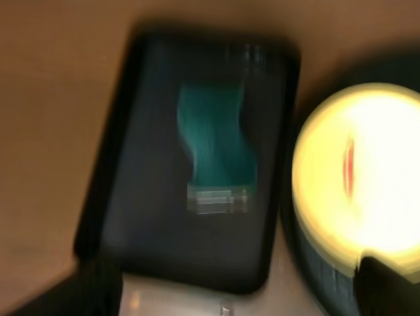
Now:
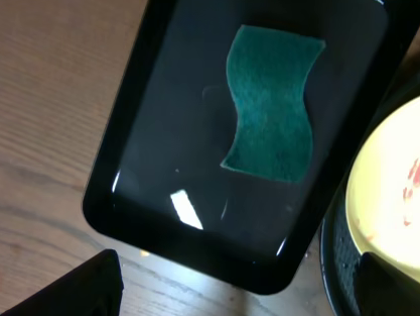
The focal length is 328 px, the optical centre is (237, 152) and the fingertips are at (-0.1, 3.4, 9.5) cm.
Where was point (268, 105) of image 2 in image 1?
[212, 136]
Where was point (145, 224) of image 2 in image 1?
[134, 263]
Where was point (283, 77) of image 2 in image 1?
[219, 115]
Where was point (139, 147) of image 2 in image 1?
[120, 201]
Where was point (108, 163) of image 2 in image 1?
[94, 215]
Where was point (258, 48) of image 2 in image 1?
[196, 101]
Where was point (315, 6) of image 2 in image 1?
[233, 69]
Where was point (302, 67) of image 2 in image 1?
[232, 106]
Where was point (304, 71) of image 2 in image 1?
[234, 108]
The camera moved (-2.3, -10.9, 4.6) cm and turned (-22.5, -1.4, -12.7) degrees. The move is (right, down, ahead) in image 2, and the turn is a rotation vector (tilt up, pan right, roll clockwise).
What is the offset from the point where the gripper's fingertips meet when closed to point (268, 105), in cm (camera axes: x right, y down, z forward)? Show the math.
Same point in image 1: (212, 136)
Lens distortion: small
With the camera's turn undone = (212, 136) rotated by (22.5, 1.4, 12.7) degrees = (238, -7)
Disparity in y = -7 - 105 = -112 px
Pixels from centre = -7 - 152 = -159 px
Depth = (focal length × move down - pixels from centre × move ahead) / disparity = (328 × (-10.9) - (-159) × 4.6) / (-112) = (-3575.2 - (-731.4)) / (-112) = -2843.8 / (-112) = 25.4 cm
Right of the camera = (x - centre x) × depth / focal length = (268 - 237) × 25.4 / 328 = 2.4 cm
Down from the camera = (y - centre y) × depth / focal length = (105 - 152) × 25.4 / 328 = -3.6 cm
Offset = (right, down, depth) - fingertips = (2.4, -3.6, 25.4) - (-0.1, 3.4, 9.5) = (2.5, -7.0, 15.9) cm
Between the fingers? no
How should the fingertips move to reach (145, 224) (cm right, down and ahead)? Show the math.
Same point in image 1: (134, 263)
Lens distortion: small
With the camera's turn undone = (134, 263) rotated by (22.5, 1.4, 12.7) degrees = (140, 108)
Disparity in y = 108 - 224 = -116 px
Pixels from centre = 108 - 152 = -44 px
Depth = (focal length × move down - pixels from centre × move ahead) / disparity = (328 × (-10.9) - (-44) × 4.6) / (-116) = (-3575.2 - (-202.4)) / (-116) = -3372.8 / (-116) = 29.1 cm
Right of the camera = (x - centre x) × depth / focal length = (145 - 237) × 29.1 / 328 = -8.2 cm
Down from the camera = (y - centre y) × depth / focal length = (224 - 152) × 29.1 / 328 = 6.4 cm
Offset = (right, down, depth) - fingertips = (-8.2, 6.4, 29.1) - (-0.1, 3.4, 9.5) = (-8.1, 3.0, 19.6) cm
Between the fingers? no
